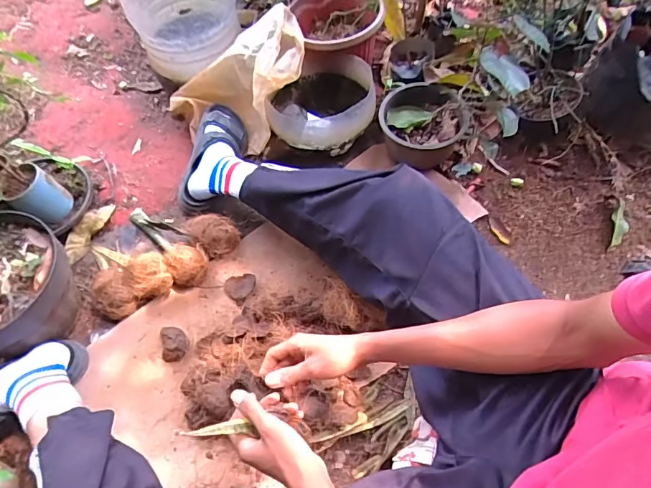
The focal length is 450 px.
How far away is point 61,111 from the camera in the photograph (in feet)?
3.551

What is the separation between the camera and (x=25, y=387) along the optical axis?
2.158ft

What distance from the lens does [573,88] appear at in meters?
0.936

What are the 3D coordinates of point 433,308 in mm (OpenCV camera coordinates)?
(147, 89, 623)

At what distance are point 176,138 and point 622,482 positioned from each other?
3.474 feet

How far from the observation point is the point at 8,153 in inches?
39.32

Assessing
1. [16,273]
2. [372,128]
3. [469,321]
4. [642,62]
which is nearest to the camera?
[469,321]

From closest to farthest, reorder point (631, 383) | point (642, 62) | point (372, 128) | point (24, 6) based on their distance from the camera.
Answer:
1. point (631, 383)
2. point (642, 62)
3. point (372, 128)
4. point (24, 6)

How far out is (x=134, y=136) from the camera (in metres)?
1.063

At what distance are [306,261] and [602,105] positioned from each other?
69.7 centimetres

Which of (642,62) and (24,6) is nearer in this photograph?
(642,62)

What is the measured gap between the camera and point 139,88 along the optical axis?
1.177m

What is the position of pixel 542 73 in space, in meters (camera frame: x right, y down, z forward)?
(0.462, -0.362, 0.965)

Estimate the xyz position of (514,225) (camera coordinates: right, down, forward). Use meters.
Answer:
(0.386, -0.037, 0.925)

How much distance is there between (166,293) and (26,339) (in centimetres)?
22.5

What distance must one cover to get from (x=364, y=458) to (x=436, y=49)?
84.0 cm

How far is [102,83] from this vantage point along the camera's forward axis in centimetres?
116.1

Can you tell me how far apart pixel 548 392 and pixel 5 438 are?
775 millimetres

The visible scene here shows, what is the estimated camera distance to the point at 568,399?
47.7 centimetres

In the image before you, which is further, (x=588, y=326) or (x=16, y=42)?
(x=16, y=42)

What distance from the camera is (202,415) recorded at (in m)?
0.742

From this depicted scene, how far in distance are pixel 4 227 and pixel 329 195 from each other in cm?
54.4

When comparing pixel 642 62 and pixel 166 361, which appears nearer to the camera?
pixel 166 361
